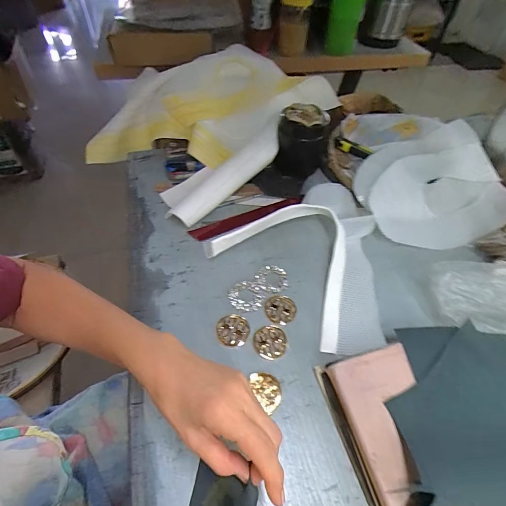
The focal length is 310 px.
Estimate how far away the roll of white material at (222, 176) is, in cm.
58.0
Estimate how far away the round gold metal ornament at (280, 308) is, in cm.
44.6
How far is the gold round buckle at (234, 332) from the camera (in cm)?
42.2
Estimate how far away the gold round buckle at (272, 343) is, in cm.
41.6
